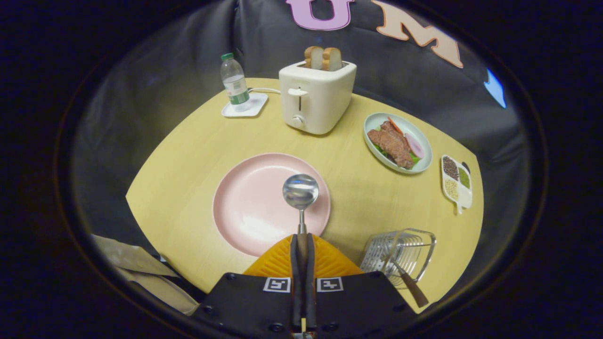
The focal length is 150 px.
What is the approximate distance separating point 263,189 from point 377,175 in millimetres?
232

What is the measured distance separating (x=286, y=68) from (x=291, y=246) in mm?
332

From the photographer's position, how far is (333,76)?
213mm

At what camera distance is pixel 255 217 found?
0.835 ft

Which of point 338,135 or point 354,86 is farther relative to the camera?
point 354,86

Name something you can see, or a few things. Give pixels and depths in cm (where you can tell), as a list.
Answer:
- fork [409,283]
- shiny round-bowled metal spoon [300,192]
- round pink plate [245,202]: 26.6 cm

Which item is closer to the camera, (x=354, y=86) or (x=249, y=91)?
(x=249, y=91)

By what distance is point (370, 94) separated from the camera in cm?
50.5

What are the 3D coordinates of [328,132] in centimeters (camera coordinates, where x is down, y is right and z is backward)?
(-12.1, 5.7, -35.9)

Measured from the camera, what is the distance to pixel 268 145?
1.126 feet

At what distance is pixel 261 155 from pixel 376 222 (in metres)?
0.264

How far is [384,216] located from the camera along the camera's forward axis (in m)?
0.258

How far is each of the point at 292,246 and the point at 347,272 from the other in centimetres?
5.0

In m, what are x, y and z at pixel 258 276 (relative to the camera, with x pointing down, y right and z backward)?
(0.065, -0.026, -0.066)

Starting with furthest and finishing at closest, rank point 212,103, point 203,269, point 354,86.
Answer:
1. point 354,86
2. point 212,103
3. point 203,269

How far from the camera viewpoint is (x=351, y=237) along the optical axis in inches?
9.60

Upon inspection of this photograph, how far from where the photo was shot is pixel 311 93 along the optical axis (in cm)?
24.3

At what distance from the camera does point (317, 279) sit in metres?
0.065
